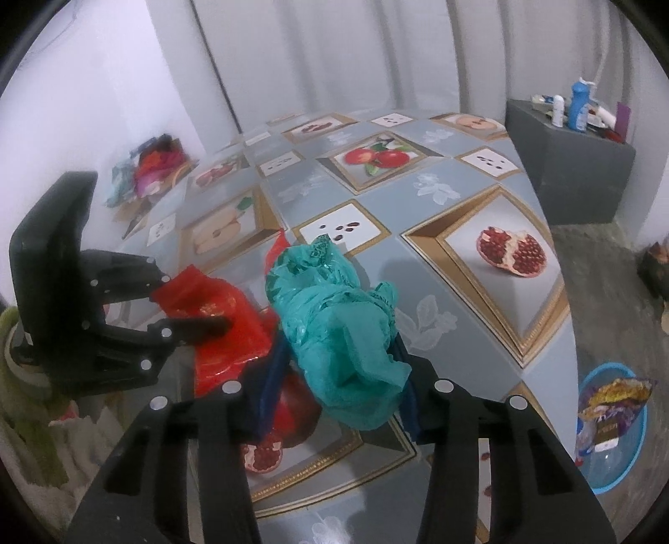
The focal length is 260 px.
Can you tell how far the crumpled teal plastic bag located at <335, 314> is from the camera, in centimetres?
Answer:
Close to 9.4 cm.
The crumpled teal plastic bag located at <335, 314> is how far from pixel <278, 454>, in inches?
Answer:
That's roughly 3.5 in.
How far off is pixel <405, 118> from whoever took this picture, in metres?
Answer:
Estimated at 0.371 m.
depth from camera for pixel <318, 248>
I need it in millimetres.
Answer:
Around 149 mm.
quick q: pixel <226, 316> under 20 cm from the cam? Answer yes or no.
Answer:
yes
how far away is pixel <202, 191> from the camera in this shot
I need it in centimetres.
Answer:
About 36.2 cm from the camera.
